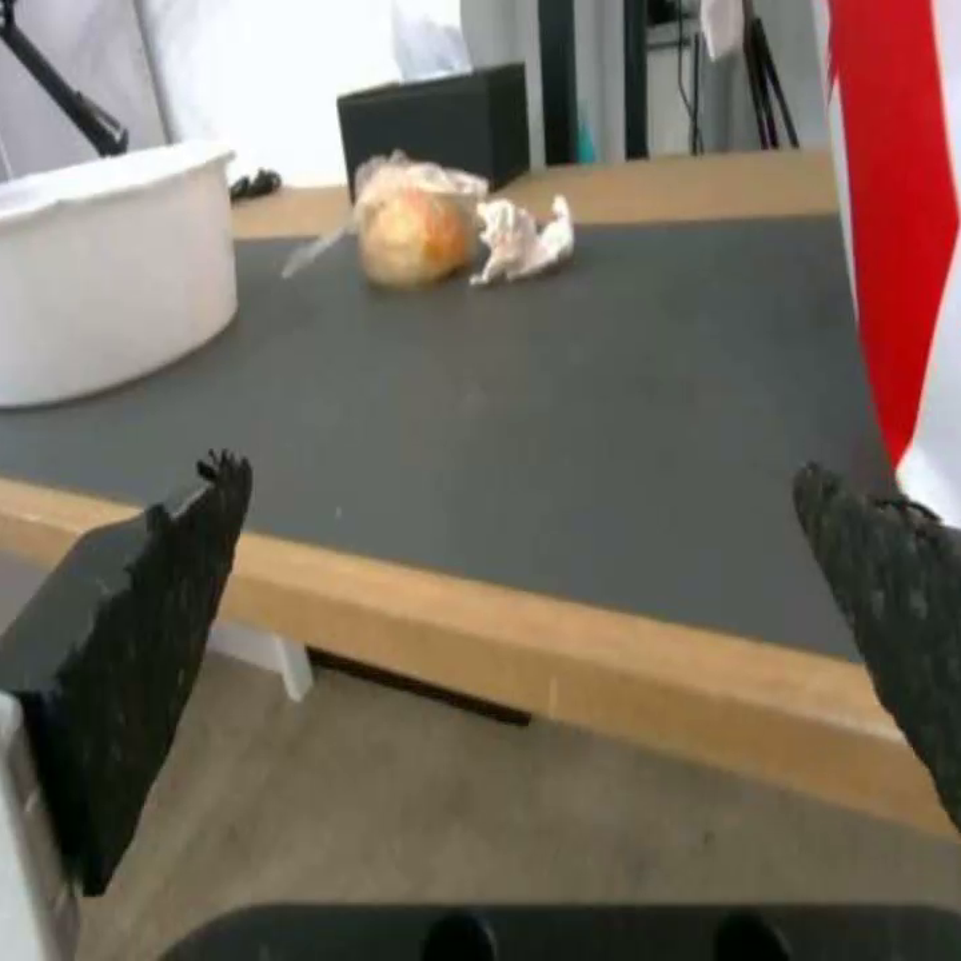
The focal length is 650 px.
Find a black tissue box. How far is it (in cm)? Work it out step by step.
Position in the image: (462, 122)
Opposite edges: (344, 149), (525, 123)
Apparent span = sqrt((525 - 344)**2 + (149 - 123)**2) = 183 px
Actual span ~ 22.5 cm
Depth = focal length * actual span / apparent span = 650 * 22.5 / 183 = 79.9 cm
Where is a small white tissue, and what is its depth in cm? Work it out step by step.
Position in the image: (525, 251)
Opposite edges: (484, 242), (573, 237)
Apparent span = sqrt((573 - 484)**2 + (242 - 237)**2) = 89 px
Actual span ~ 6.7 cm
Depth = focal length * actual span / apparent span = 650 * 6.7 / 89 = 48.9 cm
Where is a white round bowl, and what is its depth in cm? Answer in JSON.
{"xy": [66, 282], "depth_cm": 38.0}
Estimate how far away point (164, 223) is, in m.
0.41
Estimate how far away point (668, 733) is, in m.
0.19
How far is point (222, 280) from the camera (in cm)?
47.2
